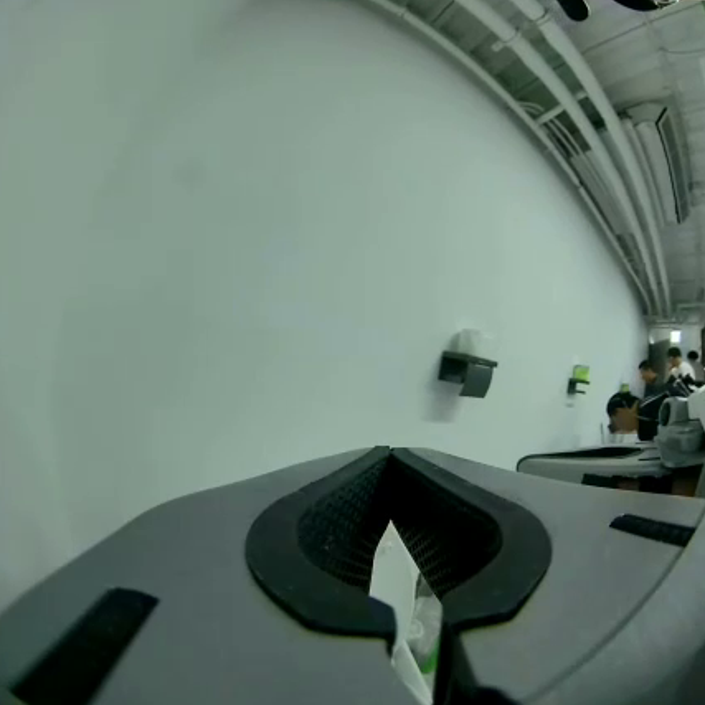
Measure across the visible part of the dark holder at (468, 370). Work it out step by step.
Actual span ≈ 17.2 cm
Opposite edges: (440, 369), (490, 381)
Span in the image = √((490 - 440)² + (381 - 369)²) = 51 px
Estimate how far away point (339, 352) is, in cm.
64.9
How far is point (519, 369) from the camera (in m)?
1.072
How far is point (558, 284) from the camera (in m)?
1.296
